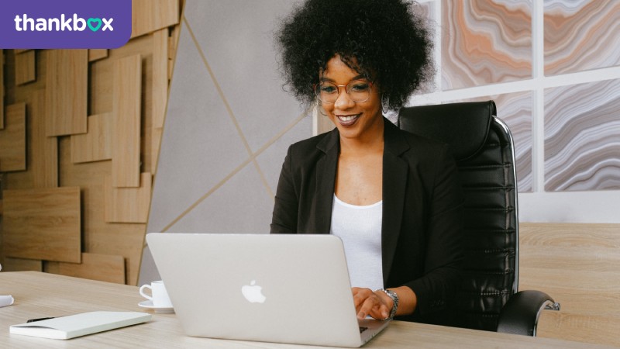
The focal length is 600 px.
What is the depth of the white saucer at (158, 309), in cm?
131.5
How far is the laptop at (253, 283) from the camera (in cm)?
96.5
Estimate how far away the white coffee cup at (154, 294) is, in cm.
131.0
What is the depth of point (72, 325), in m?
1.11
